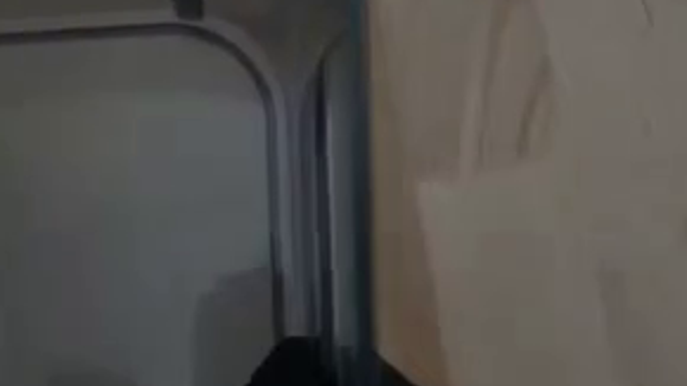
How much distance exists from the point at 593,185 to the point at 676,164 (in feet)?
0.082

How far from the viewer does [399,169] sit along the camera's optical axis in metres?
0.255

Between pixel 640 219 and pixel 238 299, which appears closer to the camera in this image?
pixel 238 299

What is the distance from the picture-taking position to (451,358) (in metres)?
0.240

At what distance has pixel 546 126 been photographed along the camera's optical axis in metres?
0.253

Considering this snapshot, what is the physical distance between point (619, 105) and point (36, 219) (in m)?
0.179

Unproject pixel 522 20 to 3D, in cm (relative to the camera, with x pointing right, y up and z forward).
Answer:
(5.7, 5.6, 26.1)

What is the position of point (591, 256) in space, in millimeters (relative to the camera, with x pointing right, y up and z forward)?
(75, -20, 243)

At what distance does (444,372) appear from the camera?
0.786 ft

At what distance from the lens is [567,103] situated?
25.4 centimetres

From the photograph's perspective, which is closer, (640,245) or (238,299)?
(238,299)

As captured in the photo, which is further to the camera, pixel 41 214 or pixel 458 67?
pixel 458 67

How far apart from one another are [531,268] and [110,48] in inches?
5.57

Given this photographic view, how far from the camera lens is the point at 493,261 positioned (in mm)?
245

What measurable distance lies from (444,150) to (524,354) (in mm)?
69

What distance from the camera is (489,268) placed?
0.804 ft

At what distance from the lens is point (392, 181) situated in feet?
0.834

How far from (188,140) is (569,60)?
0.130m

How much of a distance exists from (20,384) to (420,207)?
133 millimetres

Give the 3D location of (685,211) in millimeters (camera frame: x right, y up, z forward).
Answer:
(102, -6, 244)

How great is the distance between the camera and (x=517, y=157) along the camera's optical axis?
252 mm
